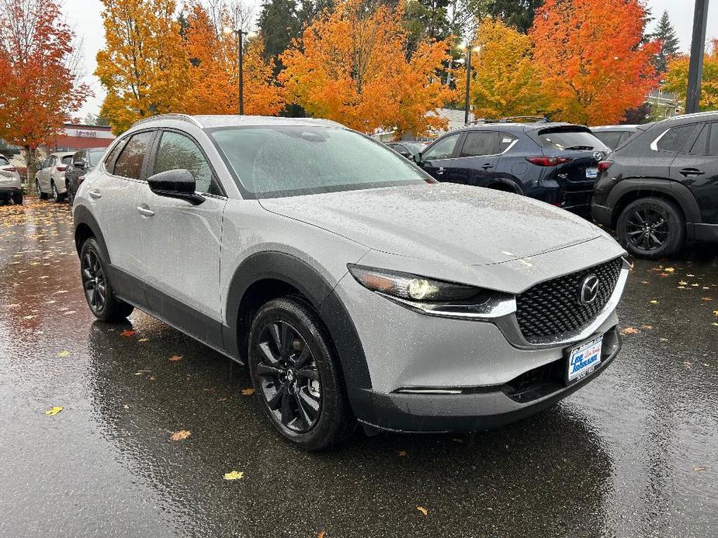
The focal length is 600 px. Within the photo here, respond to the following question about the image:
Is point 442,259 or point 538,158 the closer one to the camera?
point 442,259

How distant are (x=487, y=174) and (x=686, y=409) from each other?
20.3ft

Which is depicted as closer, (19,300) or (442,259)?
(442,259)

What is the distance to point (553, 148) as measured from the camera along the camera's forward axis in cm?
881

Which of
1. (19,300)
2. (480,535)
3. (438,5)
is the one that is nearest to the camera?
(480,535)

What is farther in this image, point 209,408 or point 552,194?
point 552,194

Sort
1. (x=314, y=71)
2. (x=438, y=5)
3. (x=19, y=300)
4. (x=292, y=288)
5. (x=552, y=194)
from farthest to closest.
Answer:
(x=438, y=5) → (x=314, y=71) → (x=552, y=194) → (x=19, y=300) → (x=292, y=288)

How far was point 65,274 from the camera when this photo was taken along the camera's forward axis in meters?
7.93

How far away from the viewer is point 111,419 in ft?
12.0

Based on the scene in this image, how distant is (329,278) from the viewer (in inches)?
110

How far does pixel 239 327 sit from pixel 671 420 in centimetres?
258

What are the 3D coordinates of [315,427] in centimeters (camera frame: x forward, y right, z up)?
(306, -22, -81)

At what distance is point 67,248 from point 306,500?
8.75 meters

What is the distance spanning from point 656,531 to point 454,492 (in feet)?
2.83

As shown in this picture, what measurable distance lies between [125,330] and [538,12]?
121 ft

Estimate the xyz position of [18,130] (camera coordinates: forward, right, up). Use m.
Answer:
(24.23, -13.70, 5.57)

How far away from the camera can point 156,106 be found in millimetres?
25297

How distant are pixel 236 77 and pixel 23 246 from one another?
21.0 metres

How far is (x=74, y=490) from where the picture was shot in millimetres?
2895

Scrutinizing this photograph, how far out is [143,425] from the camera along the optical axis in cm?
357

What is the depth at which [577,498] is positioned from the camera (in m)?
2.80

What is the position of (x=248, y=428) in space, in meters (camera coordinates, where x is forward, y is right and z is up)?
(3.53, -0.65, -0.93)

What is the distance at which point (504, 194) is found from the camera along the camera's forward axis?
13.2 ft
